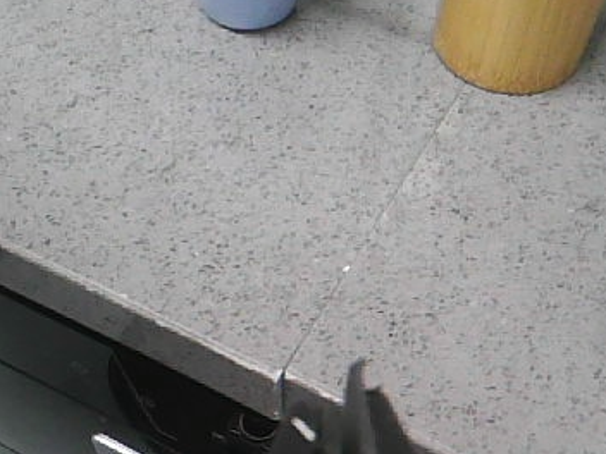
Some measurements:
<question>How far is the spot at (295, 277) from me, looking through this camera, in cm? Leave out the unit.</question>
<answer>36.7</answer>
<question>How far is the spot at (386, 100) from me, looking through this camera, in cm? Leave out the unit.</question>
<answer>43.6</answer>
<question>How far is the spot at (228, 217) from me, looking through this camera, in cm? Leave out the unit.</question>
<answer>38.7</answer>
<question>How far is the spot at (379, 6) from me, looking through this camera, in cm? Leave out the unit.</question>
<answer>48.4</answer>
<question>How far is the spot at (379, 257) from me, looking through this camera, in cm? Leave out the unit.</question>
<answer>37.5</answer>
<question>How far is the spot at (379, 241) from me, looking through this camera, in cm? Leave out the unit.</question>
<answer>38.0</answer>
